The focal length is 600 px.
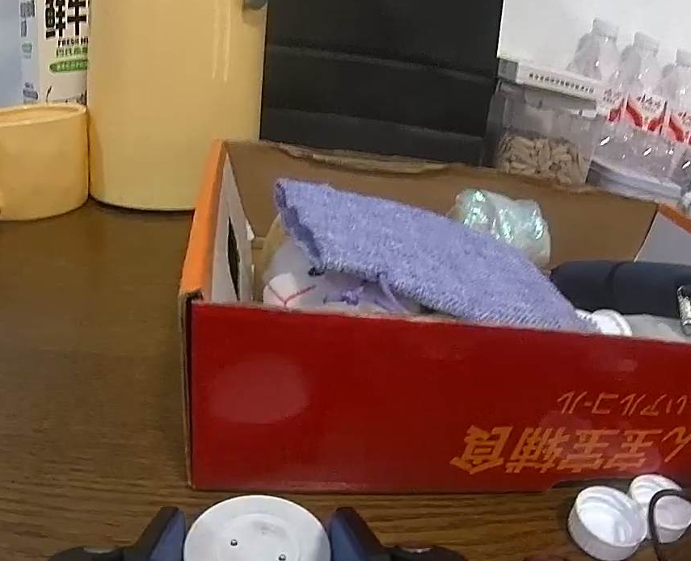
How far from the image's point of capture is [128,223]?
41.4 cm

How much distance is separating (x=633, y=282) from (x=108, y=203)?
37.2cm

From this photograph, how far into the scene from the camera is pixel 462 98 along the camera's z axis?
57.3 centimetres

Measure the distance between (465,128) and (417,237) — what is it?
1.193 ft

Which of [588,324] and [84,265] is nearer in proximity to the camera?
[588,324]

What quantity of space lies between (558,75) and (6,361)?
1.687 feet

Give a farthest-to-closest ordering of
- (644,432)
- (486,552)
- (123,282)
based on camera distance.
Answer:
(123,282)
(644,432)
(486,552)

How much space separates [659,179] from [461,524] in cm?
57.6

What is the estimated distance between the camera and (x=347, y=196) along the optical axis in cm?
27.6

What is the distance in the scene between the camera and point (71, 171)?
42.1 centimetres

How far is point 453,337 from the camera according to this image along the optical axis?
0.170m

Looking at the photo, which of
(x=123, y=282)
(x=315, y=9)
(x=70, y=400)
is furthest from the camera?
(x=315, y=9)

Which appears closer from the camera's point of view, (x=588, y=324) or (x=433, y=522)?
(x=433, y=522)

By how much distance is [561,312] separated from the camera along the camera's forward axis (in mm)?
255

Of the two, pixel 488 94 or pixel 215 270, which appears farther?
pixel 488 94

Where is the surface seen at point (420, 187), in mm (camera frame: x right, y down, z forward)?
(50, -61, 391)

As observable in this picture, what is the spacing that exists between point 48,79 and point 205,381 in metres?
0.423

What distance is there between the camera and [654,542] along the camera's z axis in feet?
0.572

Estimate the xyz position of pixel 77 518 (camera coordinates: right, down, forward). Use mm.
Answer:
(-85, 75, 168)

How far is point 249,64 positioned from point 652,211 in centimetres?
32.4

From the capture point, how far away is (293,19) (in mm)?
540

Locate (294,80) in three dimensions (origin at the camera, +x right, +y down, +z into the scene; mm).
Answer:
(-44, -194, 559)

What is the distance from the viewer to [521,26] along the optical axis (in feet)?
2.158
